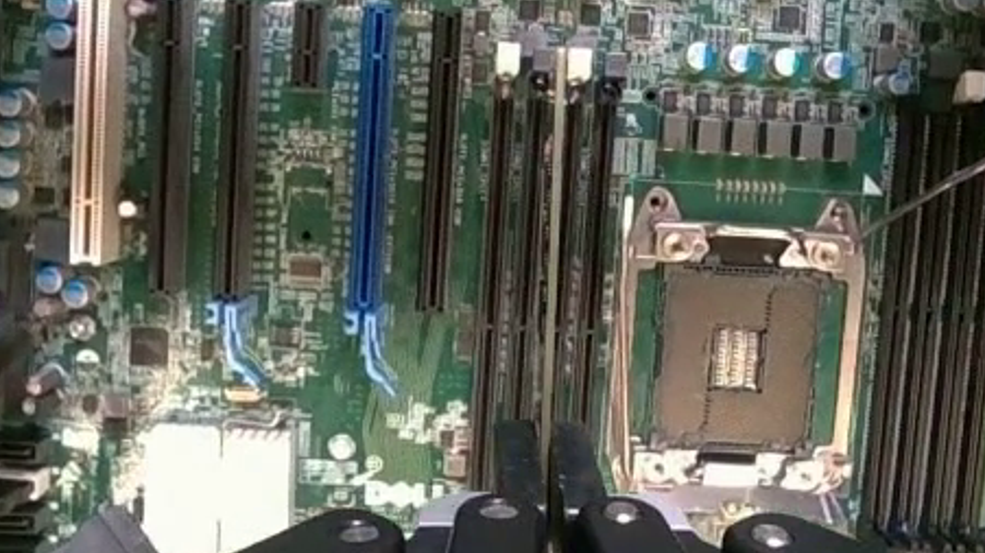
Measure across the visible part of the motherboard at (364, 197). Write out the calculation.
Real size ≈ 29.0 cm
Opposite edges: (2, 217), (955, 167)
Apparent size = sqrt((955 - 2)^2 + (217 - 167)^2) = 954 px
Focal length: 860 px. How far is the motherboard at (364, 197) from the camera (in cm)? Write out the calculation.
Depth = focal length * real size / apparent size = 860 * 29.0 / 954 = 26.1 cm
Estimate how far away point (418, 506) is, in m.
0.268
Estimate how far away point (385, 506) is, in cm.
26.8
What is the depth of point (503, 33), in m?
0.258
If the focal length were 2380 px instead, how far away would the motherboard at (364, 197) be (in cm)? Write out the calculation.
Depth = focal length * real size / apparent size = 2380 * 29.0 / 954 = 72.3 cm
